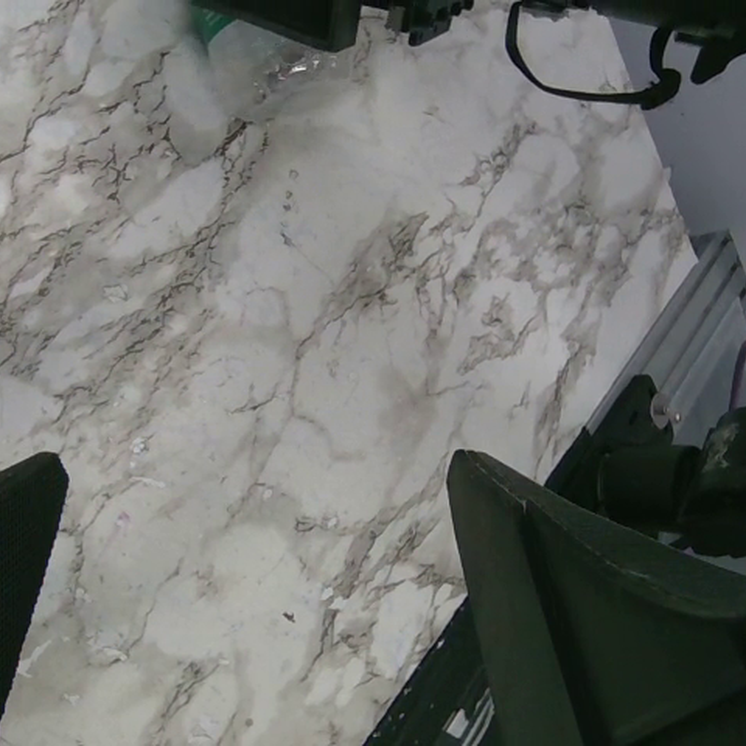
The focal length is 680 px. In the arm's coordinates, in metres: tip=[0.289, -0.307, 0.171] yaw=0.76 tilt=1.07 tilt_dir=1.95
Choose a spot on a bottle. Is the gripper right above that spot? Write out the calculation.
Bottle: pixel (274, 73)
Spot straight below the gripper: (50, 450)
Error right in the picture ≈ 0.107 m
Error up in the picture ≈ 0.196 m
Picture right, in the arm's axes = (cos(yaw), sin(yaw)) = (cos(0.76), sin(0.76)) = (0.725, 0.689)
Picture up, in the arm's axes = (-sin(yaw), cos(yaw)) = (-0.689, 0.725)
Move = error right × picture right + error up × picture up = 0.107 × (0.725, 0.689) + 0.196 × (-0.689, 0.725) = (-0.057, 0.216) m
Target = tip + move = (0.289, -0.307) + (-0.057, 0.216) = (0.232, -0.091) m
Distance to move = √((-0.057)² + 0.216²) = 0.223 m
Lined up (within 0.02 m)? 0.223 ≥ 0.02, so no
